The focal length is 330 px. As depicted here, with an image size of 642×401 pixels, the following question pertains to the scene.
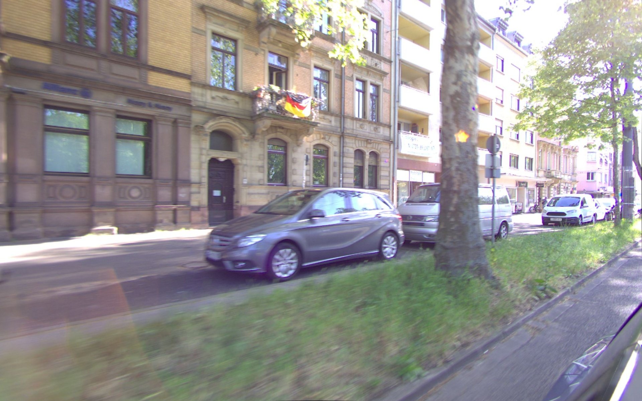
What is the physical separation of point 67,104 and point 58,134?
992 millimetres

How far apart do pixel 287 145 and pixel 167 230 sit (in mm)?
6341

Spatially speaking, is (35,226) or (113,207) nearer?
(35,226)

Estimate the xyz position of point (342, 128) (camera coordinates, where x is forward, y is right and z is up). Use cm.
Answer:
(1722, 135, 342)

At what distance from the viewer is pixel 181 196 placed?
12271 mm

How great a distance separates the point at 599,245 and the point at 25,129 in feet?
53.4

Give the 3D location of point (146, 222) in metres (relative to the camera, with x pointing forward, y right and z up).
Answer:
(11.69, -5.98, -0.89)

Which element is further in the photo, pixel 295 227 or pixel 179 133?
pixel 179 133

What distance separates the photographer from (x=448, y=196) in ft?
15.8

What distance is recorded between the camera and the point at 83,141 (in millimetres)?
10865

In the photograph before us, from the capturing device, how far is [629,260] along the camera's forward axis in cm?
817

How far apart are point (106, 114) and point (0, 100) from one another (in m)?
2.48

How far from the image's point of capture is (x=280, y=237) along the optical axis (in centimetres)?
531

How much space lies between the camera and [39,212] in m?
9.76

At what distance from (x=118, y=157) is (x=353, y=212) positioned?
9205 mm

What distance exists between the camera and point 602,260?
25.0 feet

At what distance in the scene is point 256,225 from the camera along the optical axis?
17.4 ft

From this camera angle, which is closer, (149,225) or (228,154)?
(149,225)

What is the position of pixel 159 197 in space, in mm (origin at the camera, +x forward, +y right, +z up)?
(11830, -5592, -46)

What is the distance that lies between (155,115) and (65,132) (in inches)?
107

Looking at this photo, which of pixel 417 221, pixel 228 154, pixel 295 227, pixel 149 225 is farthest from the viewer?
pixel 228 154

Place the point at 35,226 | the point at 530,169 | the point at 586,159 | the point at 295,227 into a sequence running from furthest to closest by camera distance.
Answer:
the point at 586,159, the point at 530,169, the point at 35,226, the point at 295,227

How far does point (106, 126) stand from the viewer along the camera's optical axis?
35.3ft
